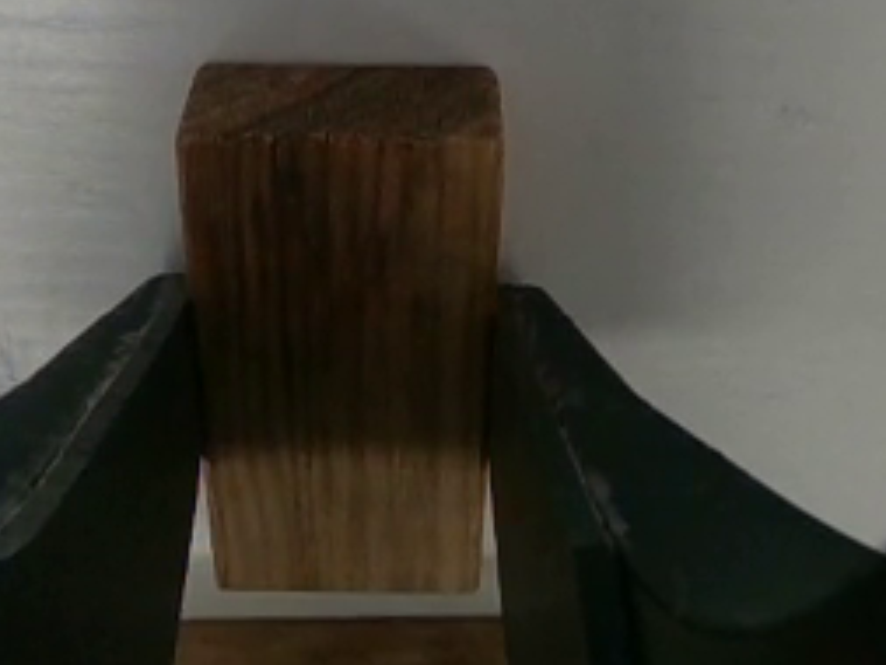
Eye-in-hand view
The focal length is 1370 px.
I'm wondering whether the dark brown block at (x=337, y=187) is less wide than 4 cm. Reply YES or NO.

YES

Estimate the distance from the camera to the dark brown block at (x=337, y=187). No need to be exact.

12 cm

